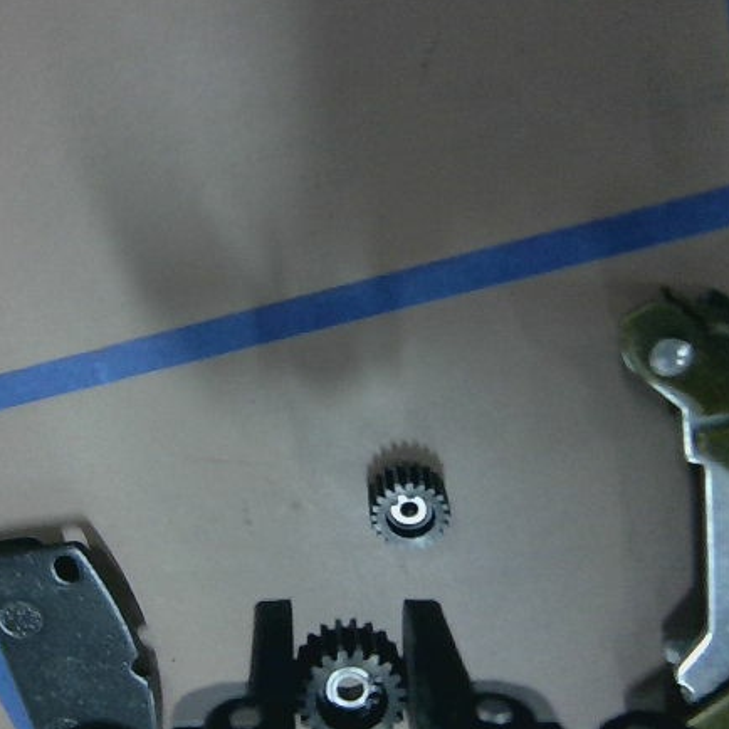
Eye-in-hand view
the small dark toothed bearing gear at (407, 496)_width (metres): 0.02
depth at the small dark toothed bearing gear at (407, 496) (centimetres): 20
